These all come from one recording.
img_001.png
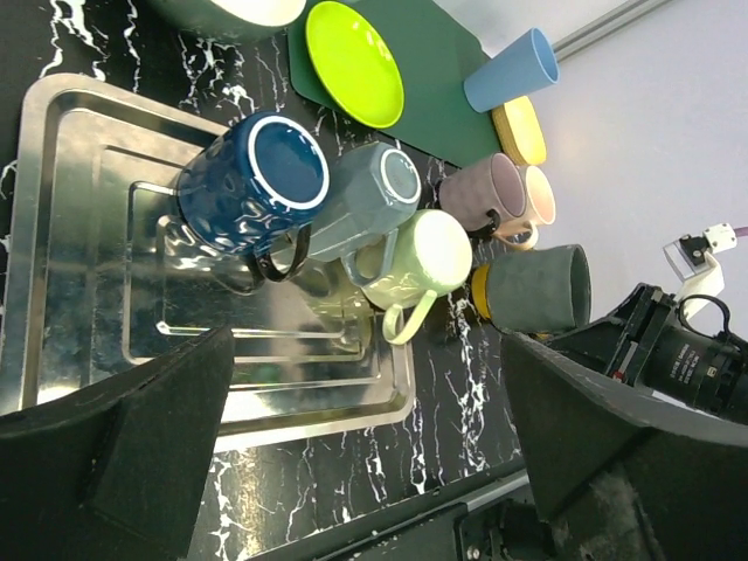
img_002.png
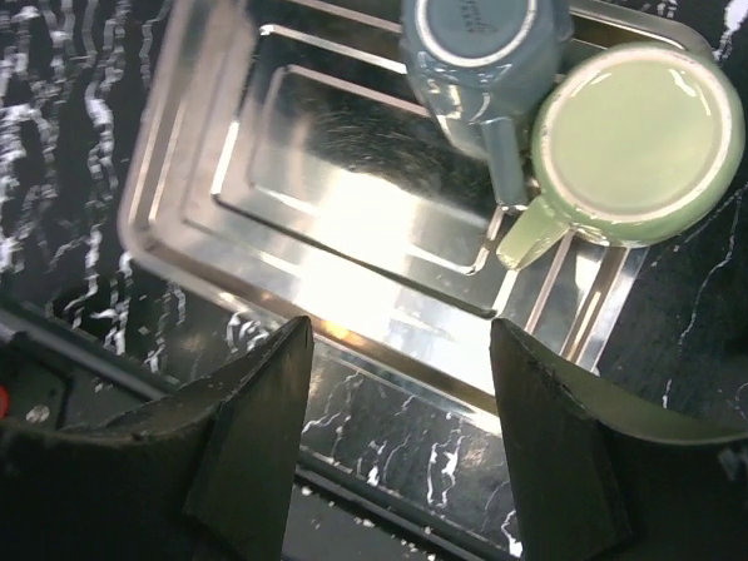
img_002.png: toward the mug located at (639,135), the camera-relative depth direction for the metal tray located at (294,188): closer
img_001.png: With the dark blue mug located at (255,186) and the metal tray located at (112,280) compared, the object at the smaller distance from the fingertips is the dark blue mug.
